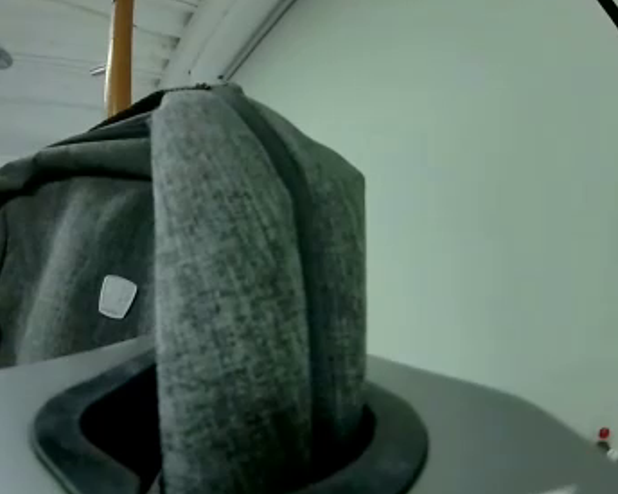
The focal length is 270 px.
Q: Give me the range from the camera to the surface at x=480, y=214.
A: 0.763 m
Q: How far into the scene is the surface at x=35, y=94, counting from the camera?
A: 1.282 m
Q: Between the surface at x=35, y=94 and the surface at x=423, y=128, what's the distance?
A: 2.798 m
Q: The surface at x=441, y=22 — depth?
A: 0.726 m
Q: Depth to the surface at x=462, y=133, please.
A: 0.766 m
Q: Which one is more in the foreground, the surface at x=35, y=81 or the surface at x=428, y=239?
A: The surface at x=428, y=239
Q: how far the surface at x=428, y=239 from the surface at x=441, y=22
A: 0.714 m
